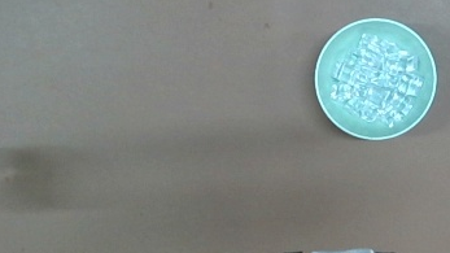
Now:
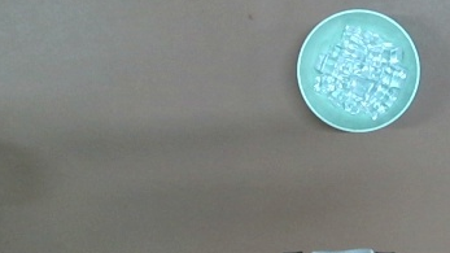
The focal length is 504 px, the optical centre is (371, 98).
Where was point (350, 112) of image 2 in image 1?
[366, 119]
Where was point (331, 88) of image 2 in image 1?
[347, 96]
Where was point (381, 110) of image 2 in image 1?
[398, 118]
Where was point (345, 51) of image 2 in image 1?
[362, 59]
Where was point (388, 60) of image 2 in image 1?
[404, 68]
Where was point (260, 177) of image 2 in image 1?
[275, 184]
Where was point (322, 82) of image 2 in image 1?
[339, 90]
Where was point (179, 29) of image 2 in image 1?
[196, 37]
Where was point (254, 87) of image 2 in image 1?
[271, 95]
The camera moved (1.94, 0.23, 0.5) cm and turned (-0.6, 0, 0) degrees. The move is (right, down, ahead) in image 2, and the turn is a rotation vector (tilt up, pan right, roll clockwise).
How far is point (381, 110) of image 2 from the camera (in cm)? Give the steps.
In image 1: (398, 118)
Lens distortion: small
Corrected for the turn = (398, 118) rotated by (0.6, 0, 0) degrees = (398, 113)
Disparity in x = 398 − 381 = 17 px
Pixels from centre = 398 − 371 = 27 px
Depth = (focal length × move right − pixels from centre × move ahead) ÷ disparity = (504 × 1.94 − 27 × 0.5) ÷ 17 = (977.76 − 13.5) ÷ 17 = 964.26 ÷ 17 = 56.7 cm
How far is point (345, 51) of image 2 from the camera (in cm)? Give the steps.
In image 1: (362, 59)
Lens distortion: small
Corrected for the turn = (362, 59) rotated by (0.6, 0, 0) degrees = (362, 54)
Disparity in x = 362 − 345 = 17 px
Pixels from centre = 362 − 371 = -9 px
Depth = (focal length × move right − pixels from centre × move ahead) ÷ disparity = (504 × 1.94 − (-9) × 0.5) ÷ 17 = (977.76 − (-4.5)) ÷ 17 = 982.26 ÷ 17 = 57.8 cm
